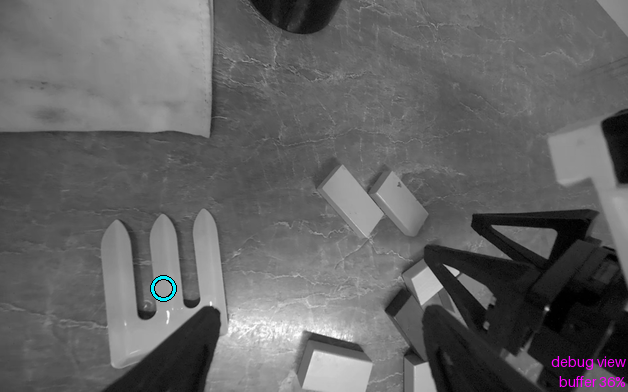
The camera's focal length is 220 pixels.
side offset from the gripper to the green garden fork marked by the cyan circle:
Left 106 millimeters.
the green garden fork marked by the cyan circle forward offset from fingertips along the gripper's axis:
45 millimeters.
